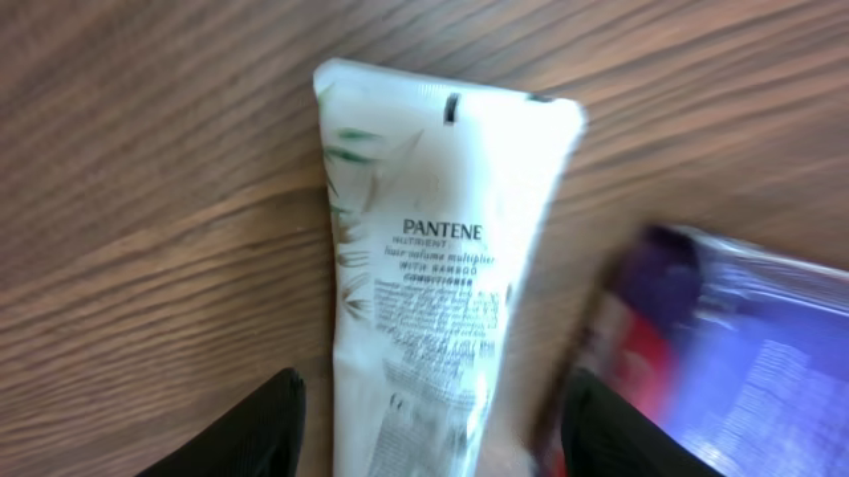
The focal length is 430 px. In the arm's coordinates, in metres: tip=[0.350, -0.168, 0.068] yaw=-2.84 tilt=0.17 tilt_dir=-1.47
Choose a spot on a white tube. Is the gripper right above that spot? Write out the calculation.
White tube: at (446, 150)
Going straight down, the gripper lands at: (418, 317)
Error right in the image ≈ 0.006 m
Error up in the image ≈ 0.050 m
Image right, in the arm's axes = (cos(yaw), sin(yaw)) = (cos(-2.84), sin(-2.84)) = (-0.955, -0.297)
Image up, in the arm's axes = (-sin(yaw), cos(yaw)) = (0.297, -0.955)
Move = error right × image right + error up × image up = 0.006 × (-0.955, -0.297) + 0.050 × (0.297, -0.955) = (0.009, -0.050) m
Goal = tip + move = (0.350, -0.168) + (0.009, -0.050) = (0.359, -0.218) m
Distance to move = √(0.009² + (-0.050)²) = 0.051 m
Lined up (within 0.02 m)? 0.051 ≥ 0.02, so no
